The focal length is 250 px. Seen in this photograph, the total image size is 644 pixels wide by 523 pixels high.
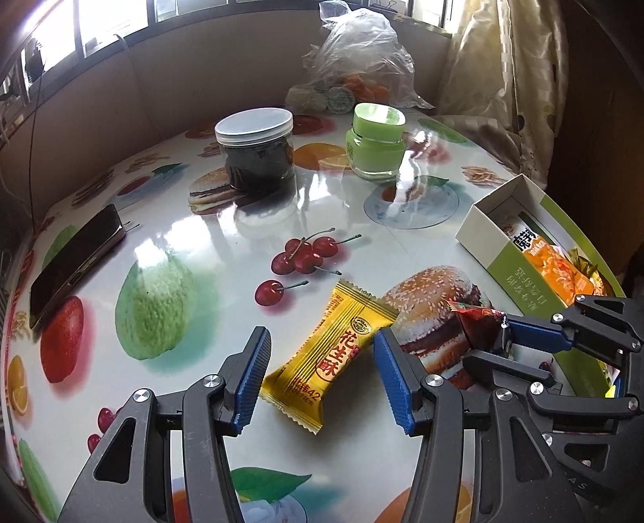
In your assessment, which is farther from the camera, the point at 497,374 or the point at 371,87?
the point at 371,87

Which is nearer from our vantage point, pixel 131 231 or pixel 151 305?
pixel 151 305

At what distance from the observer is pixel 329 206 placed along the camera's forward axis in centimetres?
20.0

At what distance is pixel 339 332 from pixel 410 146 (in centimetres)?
26.9

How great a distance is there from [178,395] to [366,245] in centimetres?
15.0

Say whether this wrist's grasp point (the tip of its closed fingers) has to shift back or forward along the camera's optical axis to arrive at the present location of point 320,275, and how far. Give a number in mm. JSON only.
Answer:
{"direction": "forward", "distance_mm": 30}

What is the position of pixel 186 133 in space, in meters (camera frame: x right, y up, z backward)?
(-0.216, 0.222, -0.314)

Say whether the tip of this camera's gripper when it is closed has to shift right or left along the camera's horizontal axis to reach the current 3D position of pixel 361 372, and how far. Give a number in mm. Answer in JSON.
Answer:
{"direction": "right", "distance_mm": 23}

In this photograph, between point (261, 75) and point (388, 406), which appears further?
point (261, 75)

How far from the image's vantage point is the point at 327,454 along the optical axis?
0.10 m

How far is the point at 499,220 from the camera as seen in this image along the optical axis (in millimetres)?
194

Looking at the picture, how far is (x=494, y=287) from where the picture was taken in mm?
155

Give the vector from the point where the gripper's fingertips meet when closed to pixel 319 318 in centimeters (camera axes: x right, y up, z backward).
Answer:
(0.0, 0.7, -1.3)

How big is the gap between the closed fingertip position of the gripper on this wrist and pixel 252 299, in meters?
0.05

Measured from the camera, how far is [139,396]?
60mm

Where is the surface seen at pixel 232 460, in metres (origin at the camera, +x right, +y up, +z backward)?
(-0.045, -0.098, -0.094)

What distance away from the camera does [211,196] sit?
0.21m

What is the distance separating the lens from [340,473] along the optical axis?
0.09m

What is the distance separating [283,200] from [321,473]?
0.649ft

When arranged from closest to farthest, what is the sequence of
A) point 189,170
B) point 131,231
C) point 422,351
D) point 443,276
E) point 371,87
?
point 422,351 → point 443,276 → point 131,231 → point 189,170 → point 371,87

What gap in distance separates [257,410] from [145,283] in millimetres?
125

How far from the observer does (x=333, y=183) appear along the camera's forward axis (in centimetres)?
22.0

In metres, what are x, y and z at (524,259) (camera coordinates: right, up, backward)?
(0.139, 0.008, -0.125)

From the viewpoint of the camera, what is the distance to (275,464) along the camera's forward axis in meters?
0.10

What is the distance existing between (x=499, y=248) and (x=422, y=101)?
0.32m

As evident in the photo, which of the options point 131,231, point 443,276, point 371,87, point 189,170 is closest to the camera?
point 443,276

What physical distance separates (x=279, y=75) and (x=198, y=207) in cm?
33.7
